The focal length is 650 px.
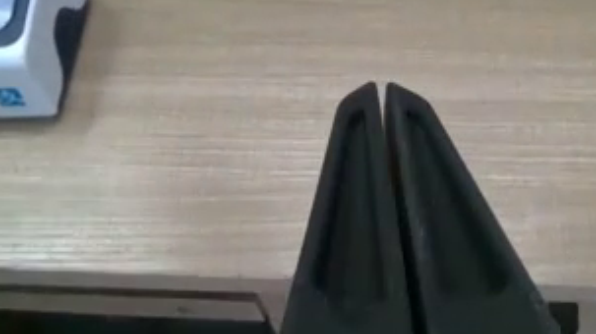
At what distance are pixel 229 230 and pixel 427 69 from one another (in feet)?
0.531

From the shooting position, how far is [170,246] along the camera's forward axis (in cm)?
36.3

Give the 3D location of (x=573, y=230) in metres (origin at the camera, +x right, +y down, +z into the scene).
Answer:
(0.153, 0.035, 0.354)

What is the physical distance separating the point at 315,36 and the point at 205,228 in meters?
0.150

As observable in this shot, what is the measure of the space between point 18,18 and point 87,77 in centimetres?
5.5

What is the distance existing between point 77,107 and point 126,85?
33 mm

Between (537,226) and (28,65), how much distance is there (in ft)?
1.026

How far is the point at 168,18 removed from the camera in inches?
17.41

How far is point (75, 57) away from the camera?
0.437m

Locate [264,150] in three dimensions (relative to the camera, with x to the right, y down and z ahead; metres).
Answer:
(-0.020, -0.010, 0.386)

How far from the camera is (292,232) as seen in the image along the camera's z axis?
362mm

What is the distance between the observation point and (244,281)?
1.175ft

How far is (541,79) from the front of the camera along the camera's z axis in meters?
0.398

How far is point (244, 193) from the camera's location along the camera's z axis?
373 mm

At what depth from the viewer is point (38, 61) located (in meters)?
0.400

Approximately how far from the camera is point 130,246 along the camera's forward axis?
36.5 cm

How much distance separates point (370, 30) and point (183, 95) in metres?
0.130

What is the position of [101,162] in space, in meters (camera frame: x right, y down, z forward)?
(-0.118, -0.003, 0.393)
